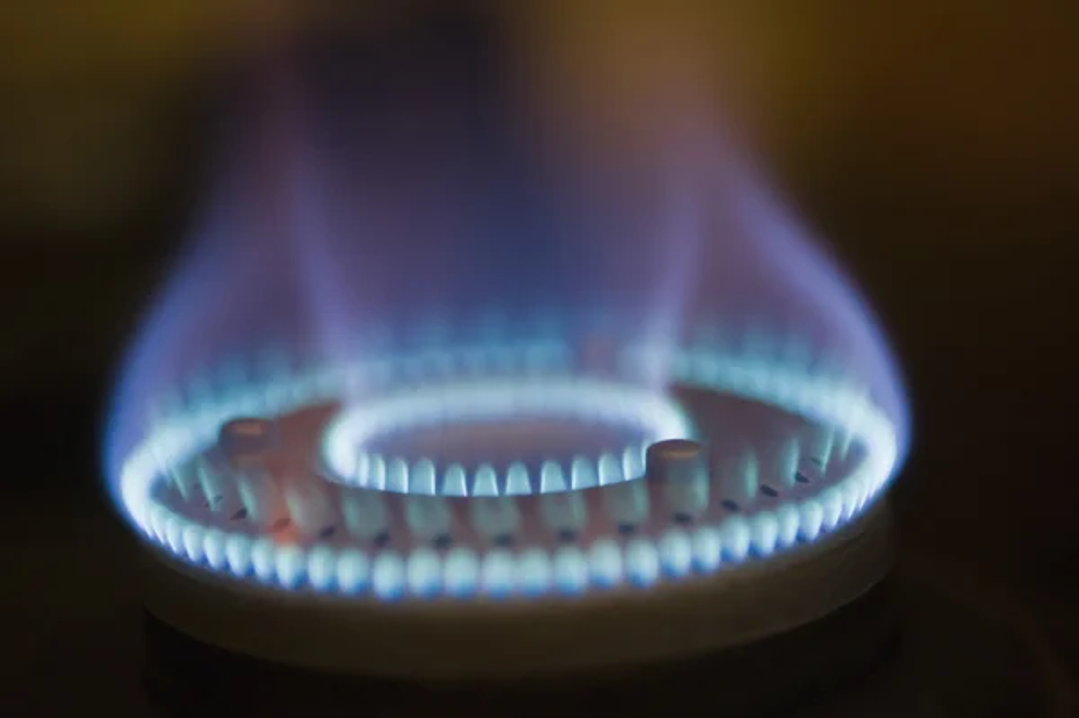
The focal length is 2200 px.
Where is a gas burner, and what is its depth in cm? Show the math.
Pixel: (509, 510)
Edge pixels: (137, 520), (882, 488)
Apparent span = sqrt((882 - 137)^2 + (520 - 488)^2) = 746 px
True span ≈ 9.4 cm
Depth = focal length * true span / apparent span = 2200 * 9.4 / 746 = 27.7 cm
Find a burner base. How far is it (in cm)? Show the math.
Pixel: (522, 619)
Edge pixels: (155, 614), (878, 582)
Apparent span = sqrt((878 - 155)^2 + (614 - 582)^2) = 724 px
True span ≈ 8.7 cm
Depth = focal length * true span / apparent span = 2200 * 8.7 / 724 = 26.4 cm
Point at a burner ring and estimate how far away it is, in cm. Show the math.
Pixel: (493, 409)
Edge pixels: (324, 448), (687, 420)
Apparent span = sqrt((687 - 324)^2 + (448 - 420)^2) = 364 px
True span ≈ 5.4 cm
Depth = focal length * true span / apparent span = 2200 * 5.4 / 364 = 32.6 cm
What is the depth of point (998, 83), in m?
0.393
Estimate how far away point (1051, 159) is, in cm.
39.1
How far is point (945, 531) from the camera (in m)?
0.367
